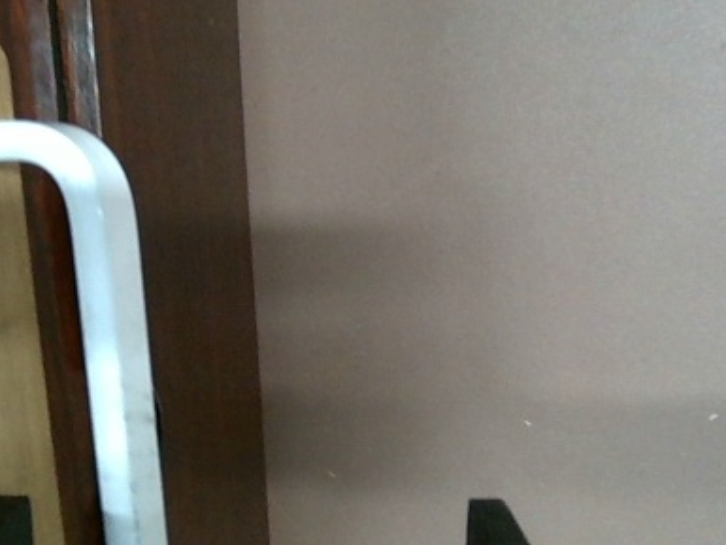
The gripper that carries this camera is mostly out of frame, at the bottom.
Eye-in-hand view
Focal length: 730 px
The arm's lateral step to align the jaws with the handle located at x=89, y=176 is 28 millimeters left.
